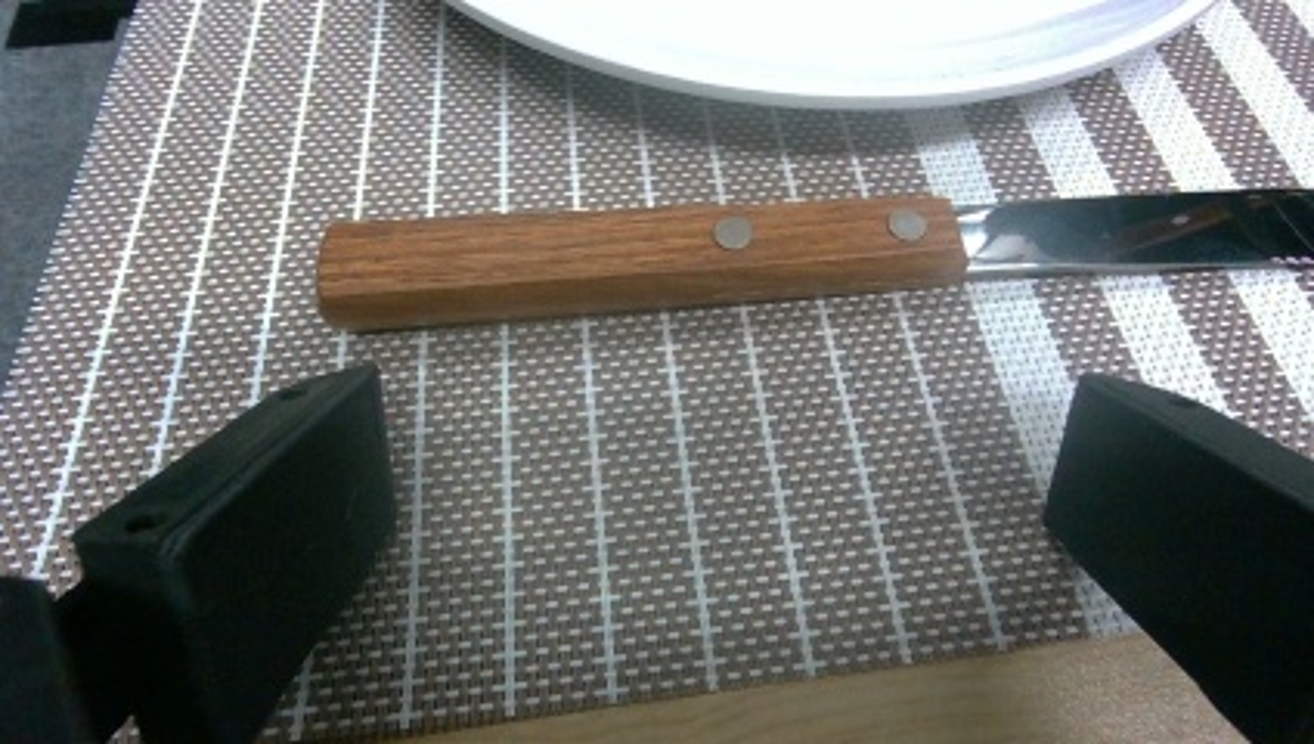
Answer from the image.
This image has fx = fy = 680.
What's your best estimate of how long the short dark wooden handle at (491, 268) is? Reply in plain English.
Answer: Based on the photo, the length of the short dark wooden handle at (491, 268) is estimated at 10 cm.
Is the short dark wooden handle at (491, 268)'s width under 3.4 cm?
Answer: yep
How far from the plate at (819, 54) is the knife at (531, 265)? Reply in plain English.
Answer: A straight line from the knife at (531, 265) to the plate at (819, 54) would be 7 cm long.
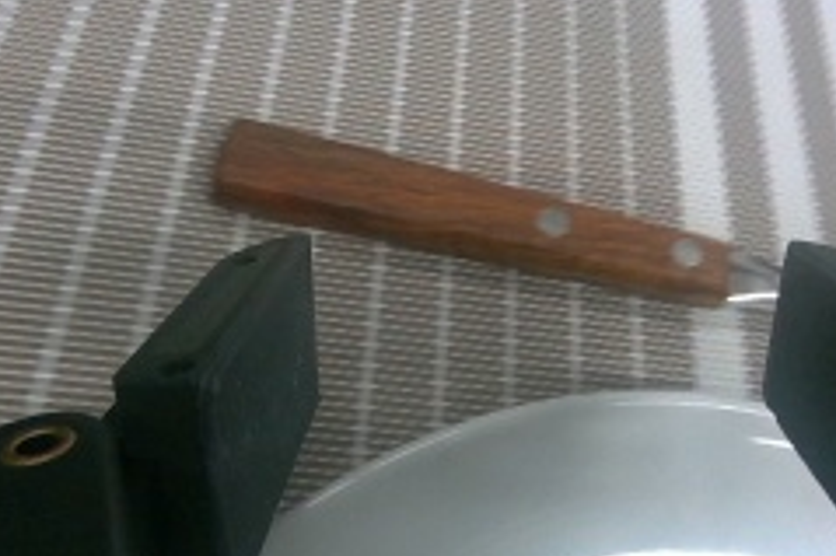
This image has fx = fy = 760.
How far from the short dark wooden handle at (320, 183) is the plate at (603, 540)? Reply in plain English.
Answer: A straight line from the plate at (603, 540) to the short dark wooden handle at (320, 183) would be 8 cm long.
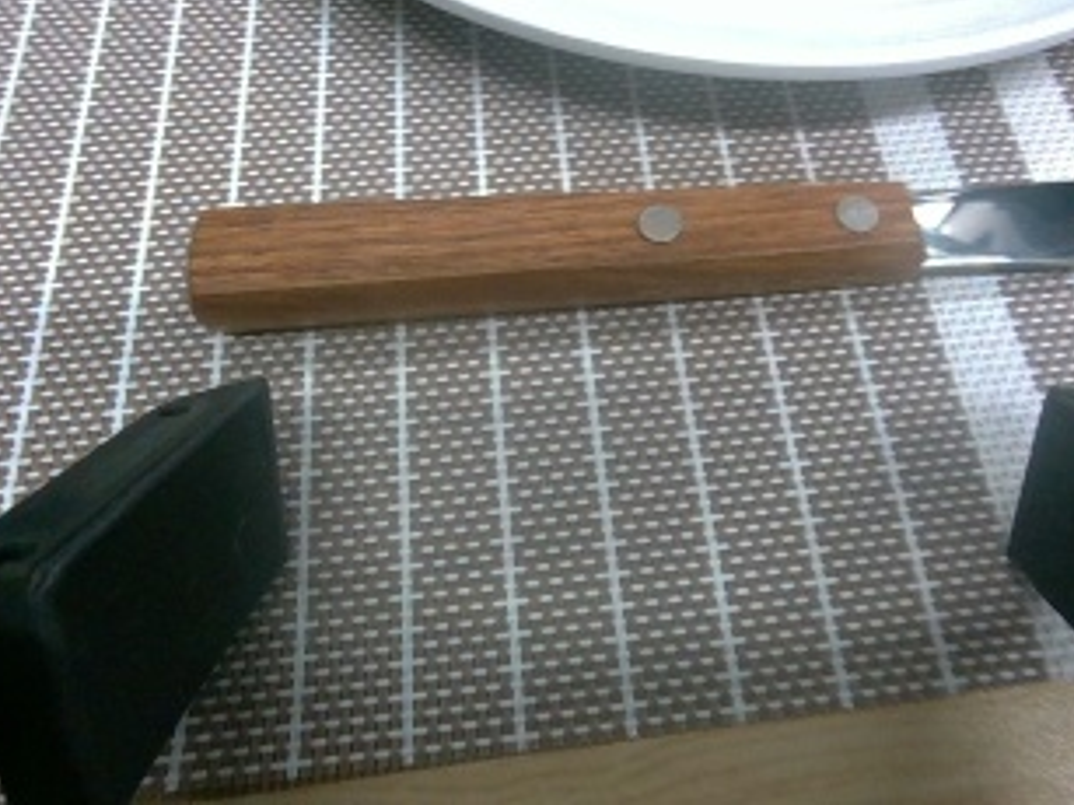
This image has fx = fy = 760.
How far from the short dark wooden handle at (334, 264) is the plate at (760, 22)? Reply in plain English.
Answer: A straight line from the plate at (760, 22) to the short dark wooden handle at (334, 264) would be 8 cm long.
